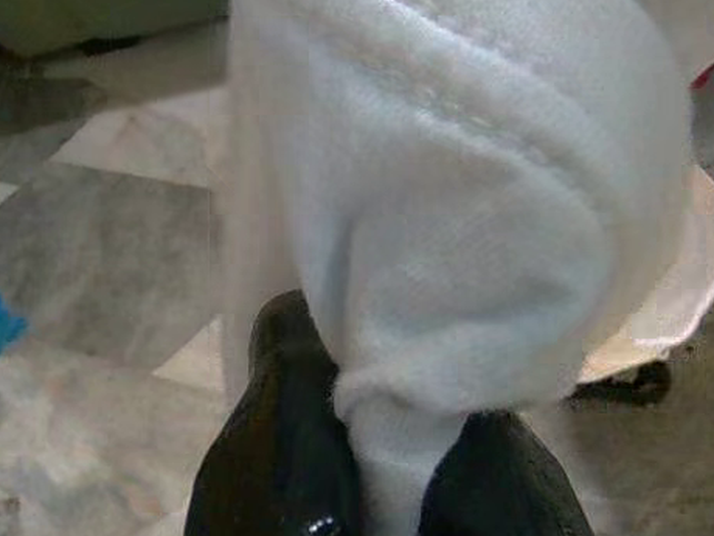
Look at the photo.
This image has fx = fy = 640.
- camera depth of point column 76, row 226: 97.4 centimetres.
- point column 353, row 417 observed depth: 6.0 centimetres.
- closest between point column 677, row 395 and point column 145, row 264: Point column 677, row 395.
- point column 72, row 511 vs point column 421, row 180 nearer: Point column 421, row 180.
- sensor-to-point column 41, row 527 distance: 79.9 centimetres.
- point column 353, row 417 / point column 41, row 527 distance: 91.6 centimetres.
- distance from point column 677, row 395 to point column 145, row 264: 73.7 centimetres.
